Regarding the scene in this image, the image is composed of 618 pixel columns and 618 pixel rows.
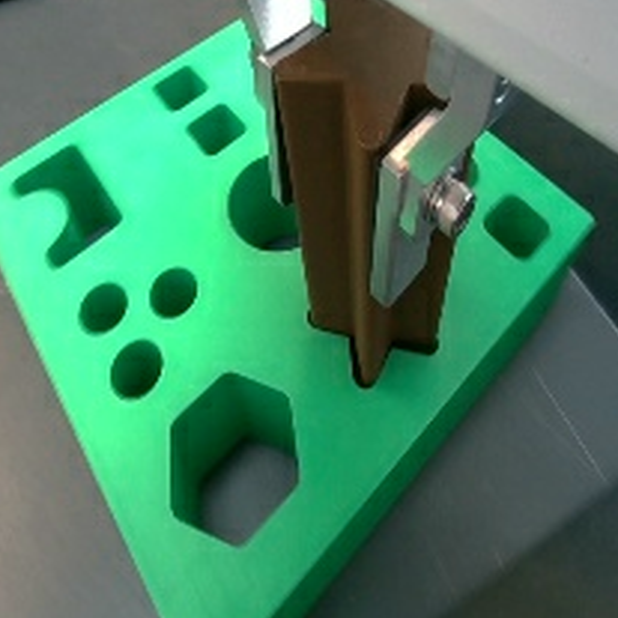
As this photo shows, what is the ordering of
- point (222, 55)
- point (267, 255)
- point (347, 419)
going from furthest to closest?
point (222, 55), point (267, 255), point (347, 419)

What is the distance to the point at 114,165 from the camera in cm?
25.2

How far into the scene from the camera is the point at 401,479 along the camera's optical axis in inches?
7.58

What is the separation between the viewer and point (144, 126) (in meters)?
0.27

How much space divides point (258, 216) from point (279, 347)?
9.0cm

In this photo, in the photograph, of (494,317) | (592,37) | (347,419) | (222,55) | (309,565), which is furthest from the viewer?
(222,55)

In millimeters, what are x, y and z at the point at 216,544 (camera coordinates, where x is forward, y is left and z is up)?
(164, 33, -62)

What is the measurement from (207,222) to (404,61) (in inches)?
5.32

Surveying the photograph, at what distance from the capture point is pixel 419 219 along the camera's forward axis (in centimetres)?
11.6

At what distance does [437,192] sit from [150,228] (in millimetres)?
163

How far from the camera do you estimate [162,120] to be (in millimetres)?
267

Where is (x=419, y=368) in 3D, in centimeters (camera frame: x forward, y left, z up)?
(19.0, -4.5, -1.8)

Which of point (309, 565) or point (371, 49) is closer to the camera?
point (371, 49)

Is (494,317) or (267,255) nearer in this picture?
(494,317)

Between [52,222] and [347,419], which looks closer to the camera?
[347,419]

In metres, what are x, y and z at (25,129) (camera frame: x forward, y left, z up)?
(0.350, 0.210, 0.100)

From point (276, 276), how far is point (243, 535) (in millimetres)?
91

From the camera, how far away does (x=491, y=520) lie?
0.696 ft

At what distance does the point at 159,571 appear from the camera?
161mm

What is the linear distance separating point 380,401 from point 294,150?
0.273ft

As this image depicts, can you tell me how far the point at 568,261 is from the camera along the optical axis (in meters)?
0.23

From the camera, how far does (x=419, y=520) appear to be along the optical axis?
0.701 ft

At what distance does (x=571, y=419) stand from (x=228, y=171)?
202mm
